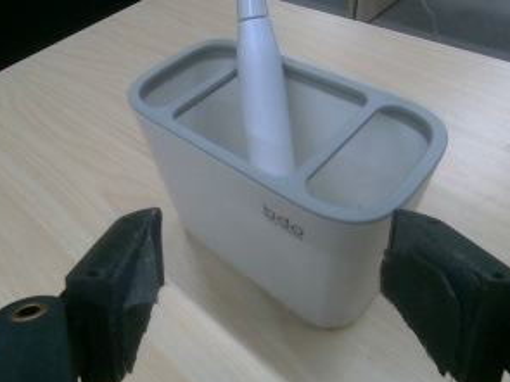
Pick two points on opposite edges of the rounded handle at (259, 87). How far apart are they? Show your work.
True span ≈ 2.2 cm
Endpoints: (241, 90), (285, 85)
Span in the image = √((285 - 241)² + (90 - 85)²) = 44 px
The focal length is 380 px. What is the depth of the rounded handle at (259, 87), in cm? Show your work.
Distance = focal length × true span / span in the image = 380 × 2.2 / 44 = 19.0 cm
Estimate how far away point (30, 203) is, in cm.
30.8
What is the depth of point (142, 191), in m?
0.304
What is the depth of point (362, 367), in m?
0.208
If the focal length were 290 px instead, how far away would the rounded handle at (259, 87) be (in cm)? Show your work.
Distance = focal length × true span / span in the image = 290 × 2.2 / 44 = 14.5 cm
